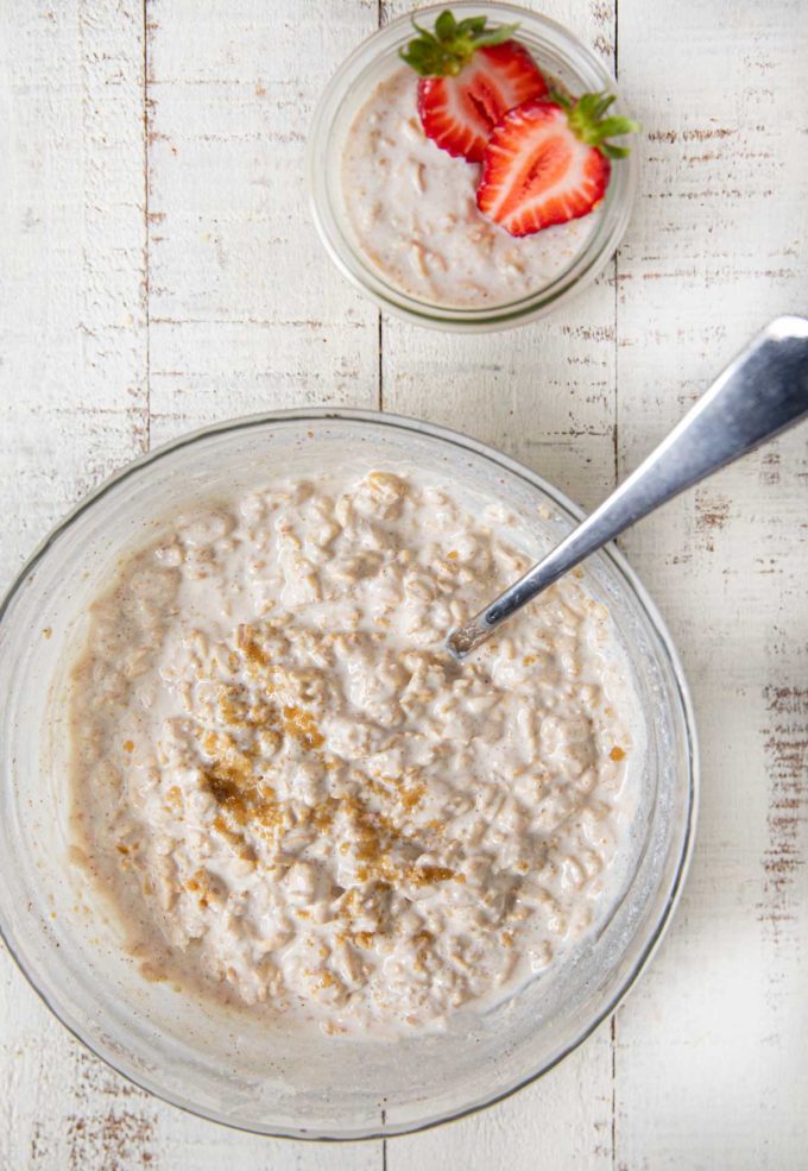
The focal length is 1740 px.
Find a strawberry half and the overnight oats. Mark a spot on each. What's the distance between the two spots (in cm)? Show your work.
Strawberry half: at (549, 162), depth ≈ 46.7 cm
Overnight oats: at (347, 759), depth ≈ 48.1 cm
Difference in the image plane ≈ 17.1 cm
Depth difference = 48.1 − 46.7 = 1.4 cm
Total distance = √(difference in the image plane² + depth difference²) = √(17.1² + 1.4²) = 17.2 cm
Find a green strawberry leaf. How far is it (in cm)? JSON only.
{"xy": [450, 44], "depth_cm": 45.7}
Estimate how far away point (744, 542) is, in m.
0.503
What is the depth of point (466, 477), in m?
0.486
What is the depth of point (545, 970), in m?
0.498
